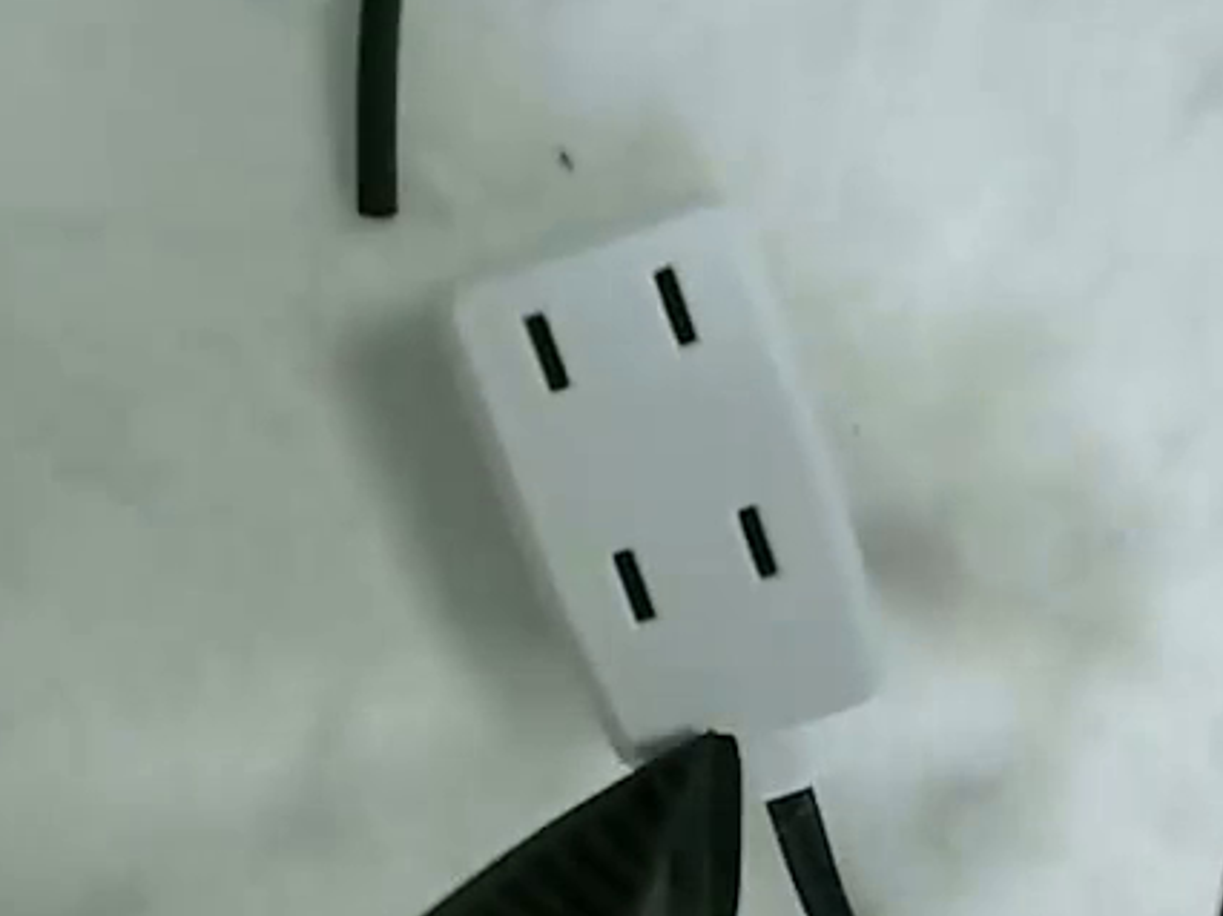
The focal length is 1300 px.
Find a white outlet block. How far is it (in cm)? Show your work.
Position in the image: (670, 478)
Opposite edges: (589, 250), (755, 727)
Span in the image = sqrt((755 - 589)**2 + (727 - 250)**2) = 505 px
Physical span ~ 4.5 cm
Depth = focal length * physical span / span in the image = 1300 * 4.5 / 505 = 11.6 cm
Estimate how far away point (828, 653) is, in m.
0.118
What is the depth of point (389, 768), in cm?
14.1
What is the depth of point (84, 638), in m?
0.138
